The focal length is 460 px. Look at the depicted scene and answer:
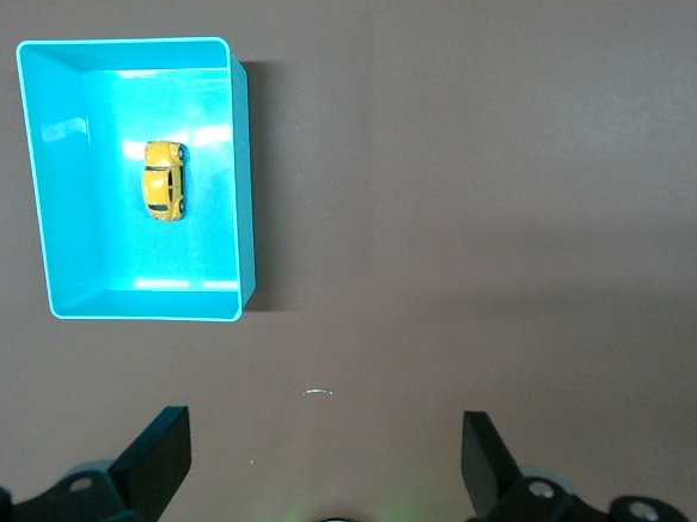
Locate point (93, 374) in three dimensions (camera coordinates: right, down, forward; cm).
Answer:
(-38.2, 17.0, 69.6)

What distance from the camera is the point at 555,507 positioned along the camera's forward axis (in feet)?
0.321

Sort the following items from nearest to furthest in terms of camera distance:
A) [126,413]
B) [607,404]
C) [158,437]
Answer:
1. [158,437]
2. [607,404]
3. [126,413]

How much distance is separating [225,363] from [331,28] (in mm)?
482

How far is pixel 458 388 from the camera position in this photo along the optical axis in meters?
0.666

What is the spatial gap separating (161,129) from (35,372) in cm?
41.8

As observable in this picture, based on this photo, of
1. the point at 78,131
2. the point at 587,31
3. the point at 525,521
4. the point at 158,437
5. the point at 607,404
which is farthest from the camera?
the point at 607,404

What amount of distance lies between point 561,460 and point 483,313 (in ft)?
0.855

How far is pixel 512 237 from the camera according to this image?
619 mm

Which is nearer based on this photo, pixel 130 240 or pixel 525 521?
pixel 525 521

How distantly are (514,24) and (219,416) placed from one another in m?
0.675

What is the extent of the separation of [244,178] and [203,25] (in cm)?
20.5

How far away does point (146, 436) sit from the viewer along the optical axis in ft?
0.422

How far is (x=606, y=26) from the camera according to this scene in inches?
22.14

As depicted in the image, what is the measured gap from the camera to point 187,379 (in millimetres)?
688

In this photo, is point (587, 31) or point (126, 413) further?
point (126, 413)

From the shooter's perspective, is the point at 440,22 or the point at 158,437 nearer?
the point at 158,437

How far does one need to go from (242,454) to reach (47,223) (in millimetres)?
422

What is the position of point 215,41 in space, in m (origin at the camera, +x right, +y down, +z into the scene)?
(-0.143, -0.237, 0.500)

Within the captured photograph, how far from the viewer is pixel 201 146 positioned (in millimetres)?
623

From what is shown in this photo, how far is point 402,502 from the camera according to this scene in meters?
0.708

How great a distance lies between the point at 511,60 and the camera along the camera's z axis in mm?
576

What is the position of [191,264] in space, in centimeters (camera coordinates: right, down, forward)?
(-22.0, 0.5, 65.5)
